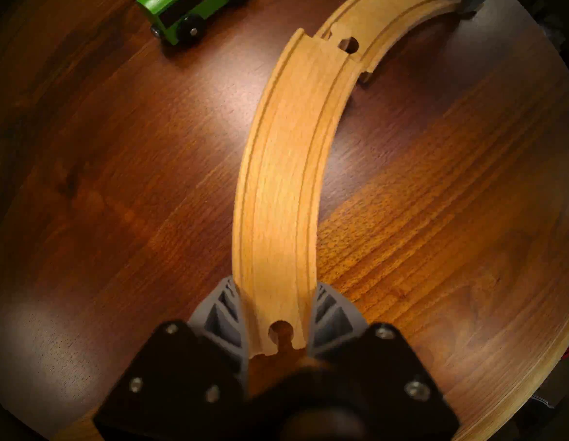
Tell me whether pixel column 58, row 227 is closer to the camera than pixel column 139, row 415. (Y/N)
N
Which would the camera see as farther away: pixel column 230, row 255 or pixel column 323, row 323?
pixel column 230, row 255
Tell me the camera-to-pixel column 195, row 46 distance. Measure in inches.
~5.3 in
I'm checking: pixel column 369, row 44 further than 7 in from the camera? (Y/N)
N
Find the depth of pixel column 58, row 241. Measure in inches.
~5.4 in
